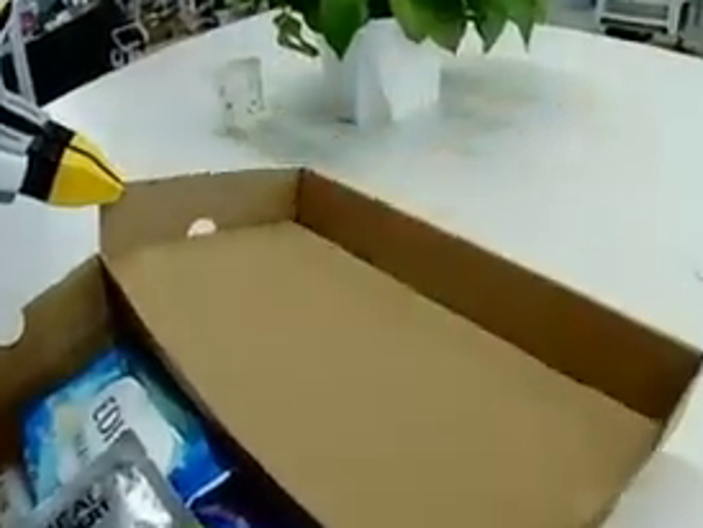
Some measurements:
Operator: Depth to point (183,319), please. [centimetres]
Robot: 25.8
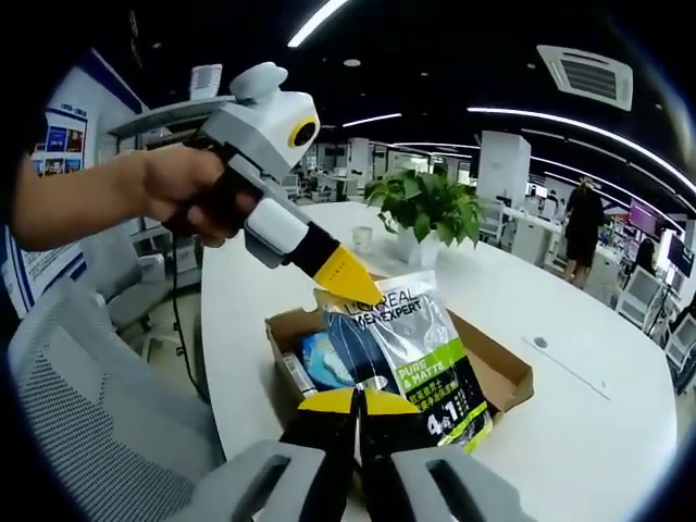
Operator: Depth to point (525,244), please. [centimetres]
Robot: 241.1
